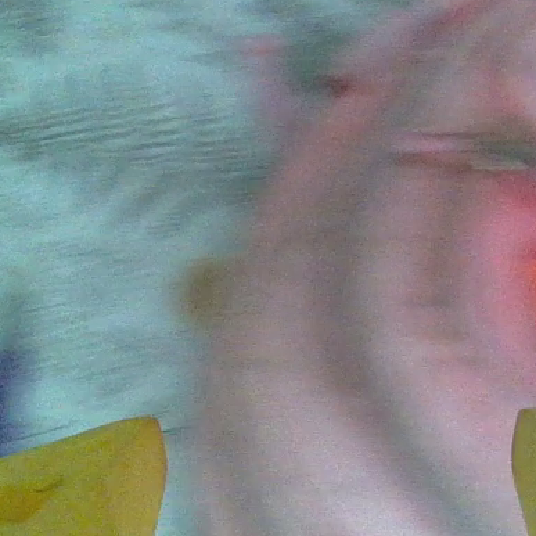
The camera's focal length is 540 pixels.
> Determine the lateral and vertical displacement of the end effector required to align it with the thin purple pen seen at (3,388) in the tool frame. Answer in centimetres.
14.0 centimetres left, 8.3 centimetres down
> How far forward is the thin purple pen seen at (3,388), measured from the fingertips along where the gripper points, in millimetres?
Roughly 107 millimetres
